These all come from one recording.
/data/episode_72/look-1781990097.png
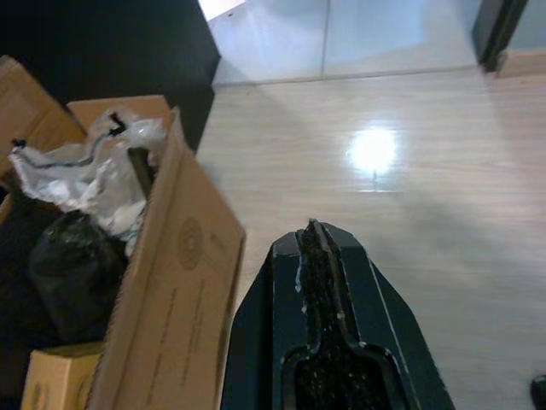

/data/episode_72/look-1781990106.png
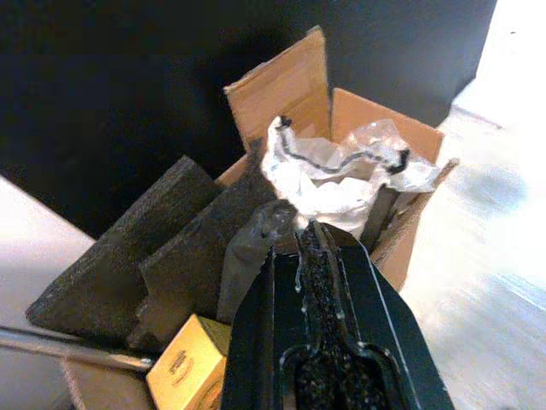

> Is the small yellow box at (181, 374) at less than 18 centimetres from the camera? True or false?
false
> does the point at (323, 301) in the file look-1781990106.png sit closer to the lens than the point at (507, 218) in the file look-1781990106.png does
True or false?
true
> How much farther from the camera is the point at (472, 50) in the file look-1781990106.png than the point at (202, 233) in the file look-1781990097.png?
30.2 centimetres
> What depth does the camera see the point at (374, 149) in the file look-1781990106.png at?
39.2 centimetres
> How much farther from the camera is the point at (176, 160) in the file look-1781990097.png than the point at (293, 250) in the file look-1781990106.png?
39.5 centimetres
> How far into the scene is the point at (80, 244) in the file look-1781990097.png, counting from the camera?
43.7 centimetres
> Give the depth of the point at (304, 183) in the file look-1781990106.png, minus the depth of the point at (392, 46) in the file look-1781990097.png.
-58.4 centimetres
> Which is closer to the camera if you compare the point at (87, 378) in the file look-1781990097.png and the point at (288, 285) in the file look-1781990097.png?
the point at (288, 285) in the file look-1781990097.png
